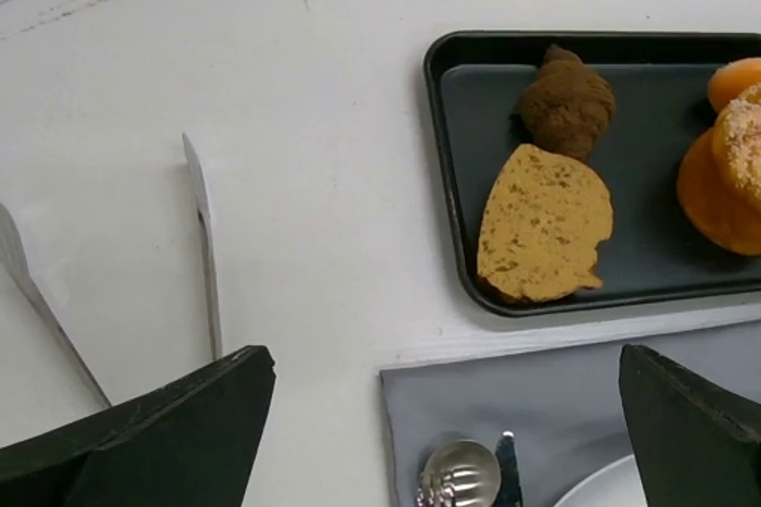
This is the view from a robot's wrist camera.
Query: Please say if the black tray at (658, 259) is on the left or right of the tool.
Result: right
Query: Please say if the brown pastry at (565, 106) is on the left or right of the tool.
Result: right
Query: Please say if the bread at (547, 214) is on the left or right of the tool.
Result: right
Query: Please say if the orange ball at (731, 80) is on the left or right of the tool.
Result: right
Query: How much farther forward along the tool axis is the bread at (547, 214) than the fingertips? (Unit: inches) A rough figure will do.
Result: 9 in ahead.
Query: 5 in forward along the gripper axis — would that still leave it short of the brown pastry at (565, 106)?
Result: yes
